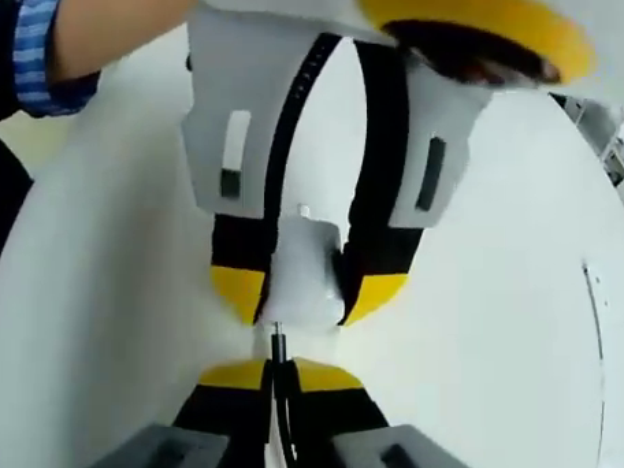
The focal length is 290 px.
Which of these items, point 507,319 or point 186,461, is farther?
point 507,319

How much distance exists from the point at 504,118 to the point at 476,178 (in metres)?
0.24

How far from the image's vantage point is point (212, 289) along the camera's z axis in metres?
0.15

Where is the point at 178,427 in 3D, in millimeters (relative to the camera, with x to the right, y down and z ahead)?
(-33, 52, 58)

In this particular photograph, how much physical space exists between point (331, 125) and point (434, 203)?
0.561ft

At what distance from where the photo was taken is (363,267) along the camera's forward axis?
0.363ft

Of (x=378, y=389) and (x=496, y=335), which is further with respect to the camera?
(x=496, y=335)

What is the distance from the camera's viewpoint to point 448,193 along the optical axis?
9.3cm

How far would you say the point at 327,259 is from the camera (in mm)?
133

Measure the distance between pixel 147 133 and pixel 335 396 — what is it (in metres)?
0.22

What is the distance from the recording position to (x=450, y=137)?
0.08 metres

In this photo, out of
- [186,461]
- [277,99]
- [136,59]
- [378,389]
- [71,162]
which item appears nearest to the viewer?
[186,461]

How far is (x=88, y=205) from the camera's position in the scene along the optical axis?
151 mm

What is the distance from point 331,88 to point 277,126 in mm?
241

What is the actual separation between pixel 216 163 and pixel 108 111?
219 millimetres

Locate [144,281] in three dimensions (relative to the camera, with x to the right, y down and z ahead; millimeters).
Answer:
(-91, 26, 138)

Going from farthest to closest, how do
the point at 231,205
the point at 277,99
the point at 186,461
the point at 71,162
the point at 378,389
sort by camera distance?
the point at 71,162 → the point at 378,389 → the point at 231,205 → the point at 277,99 → the point at 186,461

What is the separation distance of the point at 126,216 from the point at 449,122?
0.584 feet

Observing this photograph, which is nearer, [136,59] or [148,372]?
[148,372]

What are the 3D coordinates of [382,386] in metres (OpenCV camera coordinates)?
(0.040, 0.082, 0.139)

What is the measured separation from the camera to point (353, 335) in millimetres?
151

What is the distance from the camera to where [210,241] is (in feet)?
0.53

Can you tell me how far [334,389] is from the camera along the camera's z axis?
8.5cm
